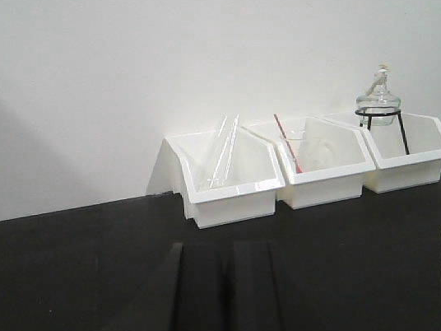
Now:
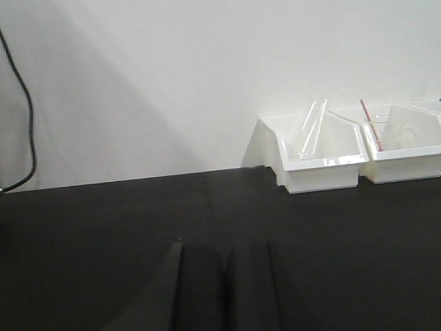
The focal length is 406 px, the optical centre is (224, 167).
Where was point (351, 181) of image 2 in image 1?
[268, 208]
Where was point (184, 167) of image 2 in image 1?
[76, 199]
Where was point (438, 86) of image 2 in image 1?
[353, 97]
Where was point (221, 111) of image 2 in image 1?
[118, 131]
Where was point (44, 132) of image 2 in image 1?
out of view
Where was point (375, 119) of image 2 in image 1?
[291, 136]
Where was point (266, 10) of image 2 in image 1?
[164, 13]
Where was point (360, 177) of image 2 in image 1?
[278, 202]
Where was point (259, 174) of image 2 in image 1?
[166, 204]
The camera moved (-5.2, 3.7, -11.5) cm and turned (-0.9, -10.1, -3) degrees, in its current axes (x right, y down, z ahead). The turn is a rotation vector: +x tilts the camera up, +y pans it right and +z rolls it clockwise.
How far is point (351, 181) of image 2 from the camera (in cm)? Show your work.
Same point in image 1: (268, 208)
Lens distortion: small
Corrected for the turn = (268, 208) rotated by (0.9, 10.1, 3) degrees = (340, 207)
Parallax in y = 207 - 181 = 26 px
Pixels from centre = 207 - 167 = 40 px
Depth = (focal length * move down - pixels from centre * move ahead) / parallax = (406 * 3.7 - 40 * (-11.5)) / 26 = (1502.2 - (-460)) / 26 = 1962.2 / 26 = 75.5 cm
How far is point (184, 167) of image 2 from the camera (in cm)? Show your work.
Same point in image 1: (76, 199)
Lens distortion: small
Corrected for the turn = (76, 199) rotated by (0.9, 10.1, 3) degrees = (152, 186)
Parallax in x = 152 - 184 = -32 px
Pixels from centre = 152 - 224 = -72 px
Depth = (focal length * move right - pixels from centre * move ahead) / parallax = (406 * (-5.2) - (-72) * (-11.5)) / (-32) = (-2111.2 - 828) / (-32) = -2939.2 / (-32) = 91.8 cm
